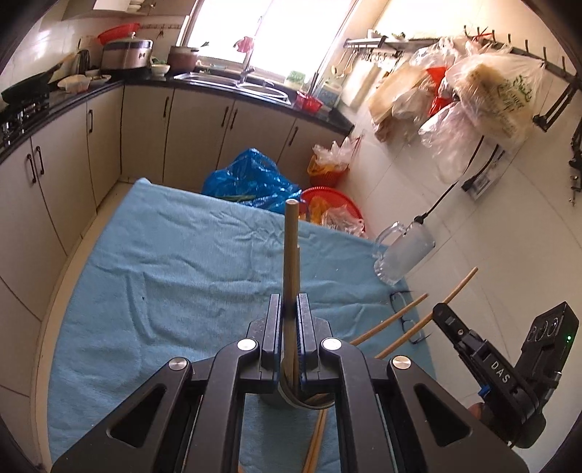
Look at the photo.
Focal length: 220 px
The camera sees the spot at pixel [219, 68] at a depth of 49.6 inches.
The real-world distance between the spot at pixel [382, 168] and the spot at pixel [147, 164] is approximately 56.1 inches.
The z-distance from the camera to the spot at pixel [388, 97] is 29.7 inches.
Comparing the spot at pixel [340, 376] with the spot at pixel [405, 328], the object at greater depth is the spot at pixel [405, 328].
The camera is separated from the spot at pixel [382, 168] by 35.9 inches.
